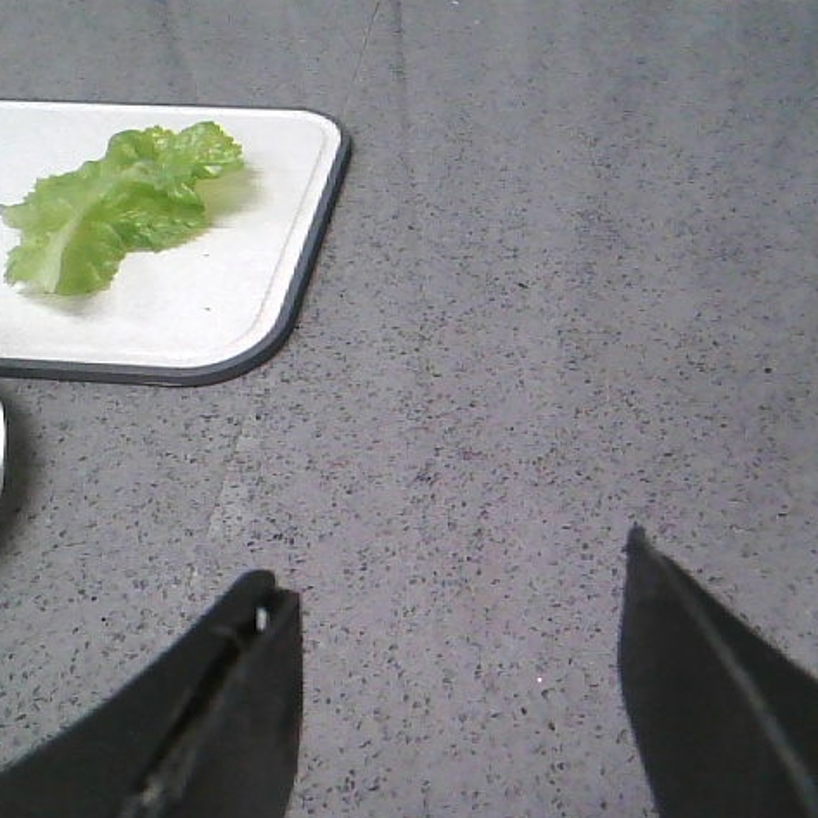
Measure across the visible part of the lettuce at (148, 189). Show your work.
True size ≈ 14.2 cm
Endpoints: (5, 272), (233, 140)
Apparent size = √((233 − 5)² + (272 − 140)²) = 263 px
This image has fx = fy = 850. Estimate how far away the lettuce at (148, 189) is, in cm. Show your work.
Depth = focal length × true size ÷ apparent size = 850 × 14.2 ÷ 263 = 45.9 cm
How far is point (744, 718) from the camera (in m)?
0.075
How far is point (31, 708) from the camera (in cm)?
29.5
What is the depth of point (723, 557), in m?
0.326
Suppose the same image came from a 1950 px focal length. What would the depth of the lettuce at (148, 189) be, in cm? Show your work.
Depth = focal length × true size ÷ apparent size = 1950 × 14.2 ÷ 263 = 105.3 cm
